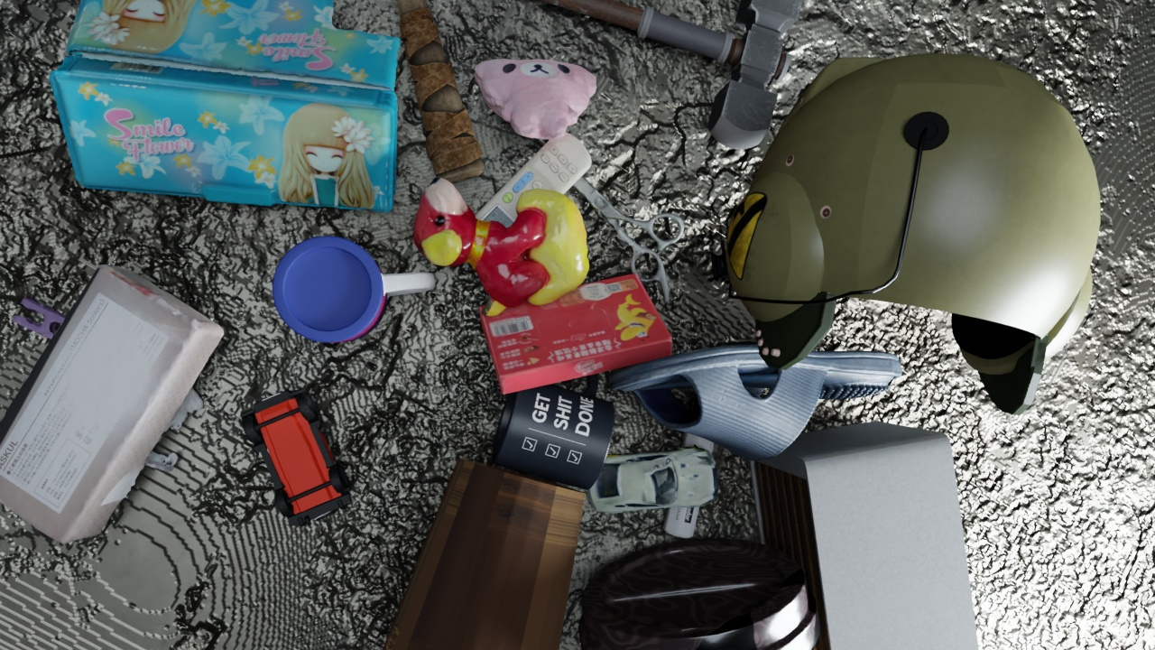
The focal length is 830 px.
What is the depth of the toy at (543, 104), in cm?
64.3
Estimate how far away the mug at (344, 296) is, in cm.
61.8
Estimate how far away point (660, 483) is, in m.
0.65
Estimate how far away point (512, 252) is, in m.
0.60
